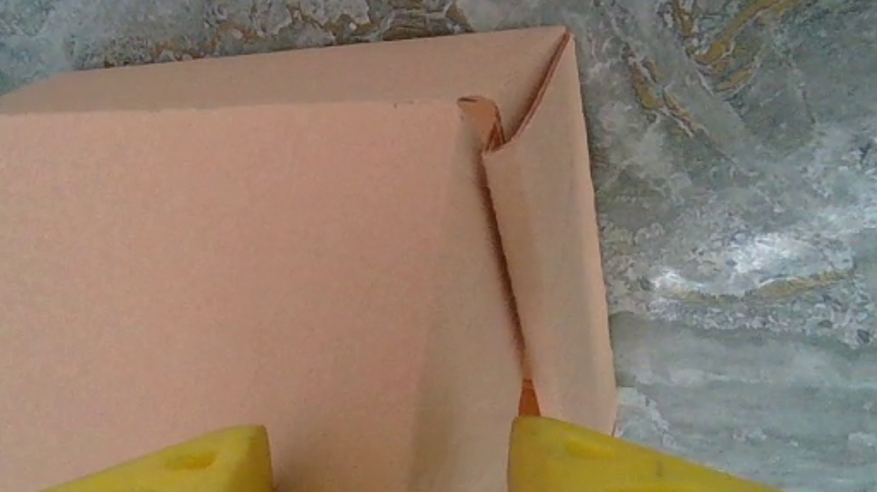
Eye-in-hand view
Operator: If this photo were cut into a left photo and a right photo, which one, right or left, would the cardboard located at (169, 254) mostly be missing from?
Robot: right
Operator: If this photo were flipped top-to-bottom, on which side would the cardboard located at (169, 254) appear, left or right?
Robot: left
